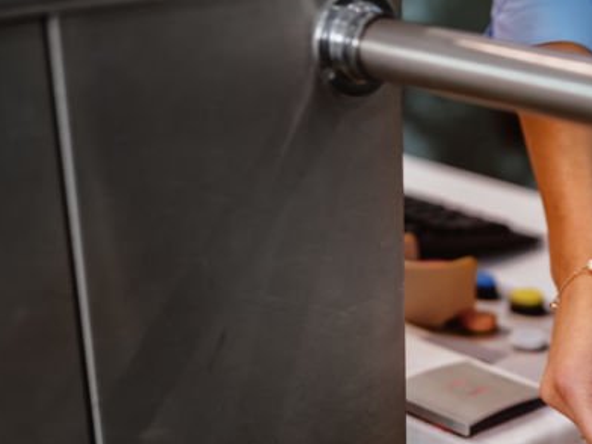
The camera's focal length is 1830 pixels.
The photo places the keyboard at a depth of 146 cm.
